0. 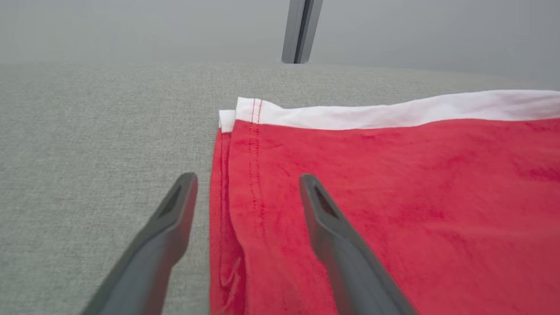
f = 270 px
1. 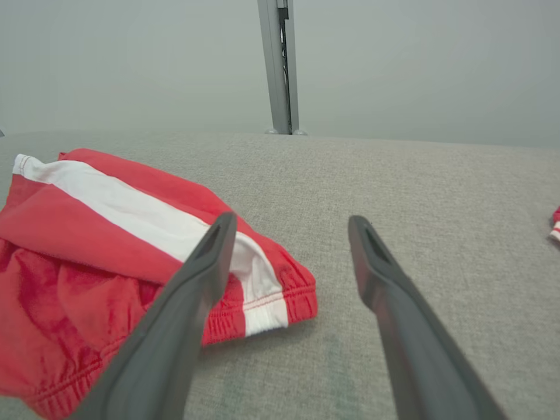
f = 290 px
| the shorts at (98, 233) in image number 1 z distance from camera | 16.1 cm |
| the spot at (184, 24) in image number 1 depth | 59.0 cm |
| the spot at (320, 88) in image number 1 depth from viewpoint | 60.3 cm |
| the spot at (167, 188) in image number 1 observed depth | 20.1 cm |
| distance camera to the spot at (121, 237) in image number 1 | 15.7 cm |
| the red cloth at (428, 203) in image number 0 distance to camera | 15.9 cm |
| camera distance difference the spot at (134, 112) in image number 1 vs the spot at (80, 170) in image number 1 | 53.1 cm |
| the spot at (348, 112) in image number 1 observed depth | 61.4 cm |
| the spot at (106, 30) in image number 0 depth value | 50.3 cm |
